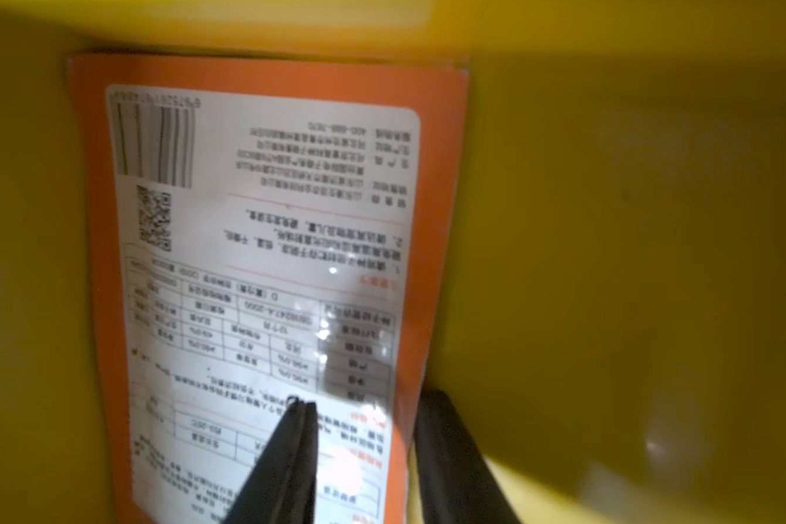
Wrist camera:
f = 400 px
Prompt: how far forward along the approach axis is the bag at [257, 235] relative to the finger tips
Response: 1.0 inches.

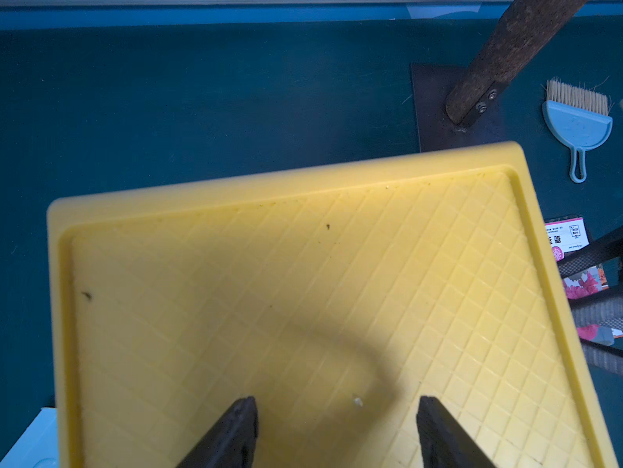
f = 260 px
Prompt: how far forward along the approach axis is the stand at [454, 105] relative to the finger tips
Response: 13.4 inches.

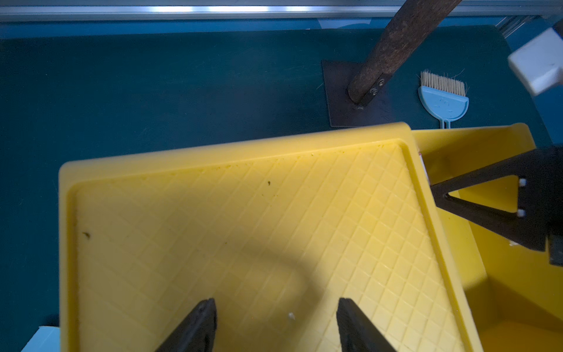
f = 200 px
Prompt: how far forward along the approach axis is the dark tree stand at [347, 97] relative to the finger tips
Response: 14.0 inches.

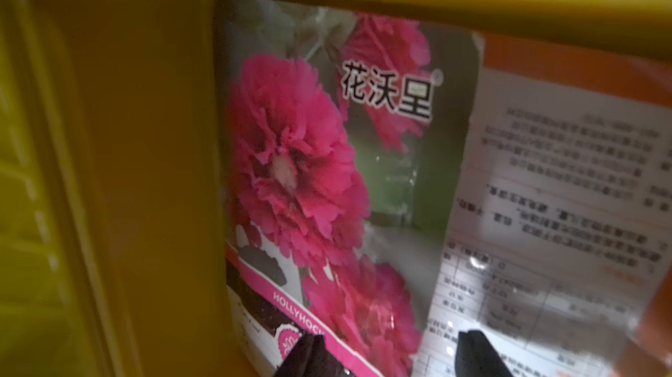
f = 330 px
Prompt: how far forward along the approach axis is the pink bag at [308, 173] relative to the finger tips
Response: 1.6 inches.

